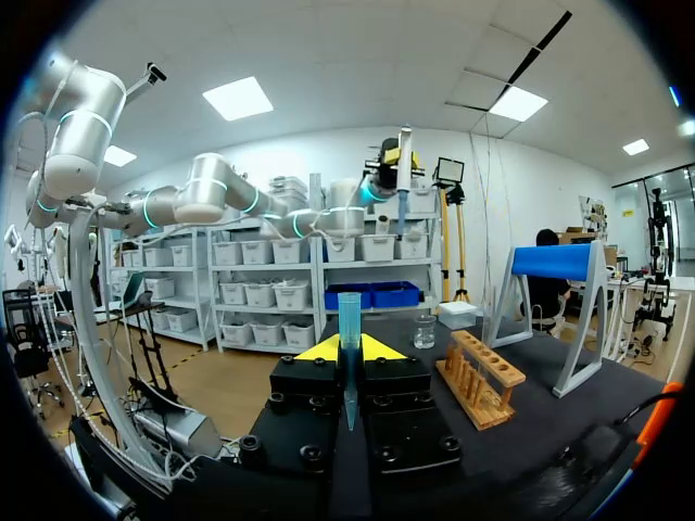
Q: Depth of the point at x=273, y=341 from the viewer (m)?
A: 2.101
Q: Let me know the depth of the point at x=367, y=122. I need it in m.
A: 2.478
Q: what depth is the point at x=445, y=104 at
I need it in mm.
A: 1998
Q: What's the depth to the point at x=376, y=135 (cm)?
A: 259.3
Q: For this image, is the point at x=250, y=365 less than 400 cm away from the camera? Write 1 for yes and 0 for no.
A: 1
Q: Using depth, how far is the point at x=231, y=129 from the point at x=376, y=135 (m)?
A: 1.840
